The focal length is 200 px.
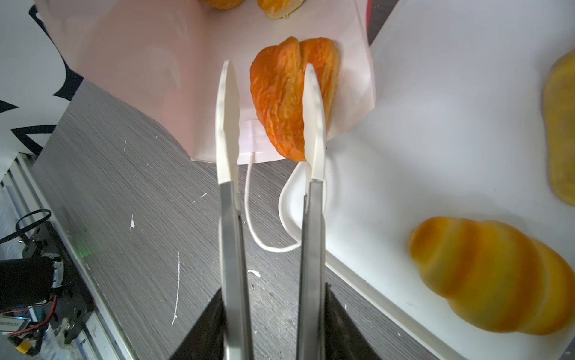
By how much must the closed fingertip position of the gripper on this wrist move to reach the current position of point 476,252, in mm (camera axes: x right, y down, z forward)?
(134, -7, 38)

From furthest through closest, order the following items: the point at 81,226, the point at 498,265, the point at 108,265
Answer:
the point at 81,226
the point at 108,265
the point at 498,265

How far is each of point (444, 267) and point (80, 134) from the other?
0.57m

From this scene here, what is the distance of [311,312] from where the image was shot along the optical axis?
71 millimetres

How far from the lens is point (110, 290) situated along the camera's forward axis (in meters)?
0.29

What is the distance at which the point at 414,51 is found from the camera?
0.674 feet

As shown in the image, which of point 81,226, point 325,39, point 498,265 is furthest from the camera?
point 81,226

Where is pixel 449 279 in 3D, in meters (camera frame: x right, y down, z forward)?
(0.121, 0.063, 0.139)

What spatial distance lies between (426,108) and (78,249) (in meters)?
0.52

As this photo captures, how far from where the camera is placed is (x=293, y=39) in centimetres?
17.4

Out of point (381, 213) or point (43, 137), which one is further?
point (43, 137)

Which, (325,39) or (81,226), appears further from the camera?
(81,226)

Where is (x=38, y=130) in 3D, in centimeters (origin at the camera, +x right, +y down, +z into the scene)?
(-53.7, -10.9, 45.7)

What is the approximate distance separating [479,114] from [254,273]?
25.8 cm

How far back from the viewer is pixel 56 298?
11.80 inches

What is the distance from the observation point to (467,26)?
19.4cm

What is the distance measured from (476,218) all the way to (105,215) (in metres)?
0.46

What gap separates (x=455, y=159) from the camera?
178mm

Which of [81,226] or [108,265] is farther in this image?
[81,226]

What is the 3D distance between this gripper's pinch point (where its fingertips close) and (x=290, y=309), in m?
0.13

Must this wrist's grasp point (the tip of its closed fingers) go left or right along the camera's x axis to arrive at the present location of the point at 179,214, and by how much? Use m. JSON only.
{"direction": "left", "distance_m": 0.128}

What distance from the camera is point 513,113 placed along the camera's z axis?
171 mm

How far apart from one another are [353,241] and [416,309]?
0.07 m

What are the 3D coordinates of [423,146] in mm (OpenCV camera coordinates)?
(138, -31, 188)

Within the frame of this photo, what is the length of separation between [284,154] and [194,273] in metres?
0.18

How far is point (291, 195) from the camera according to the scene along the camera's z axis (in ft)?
0.72

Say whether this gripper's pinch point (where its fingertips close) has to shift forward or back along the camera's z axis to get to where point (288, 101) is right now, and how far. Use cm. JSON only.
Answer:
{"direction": "forward", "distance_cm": 7.6}
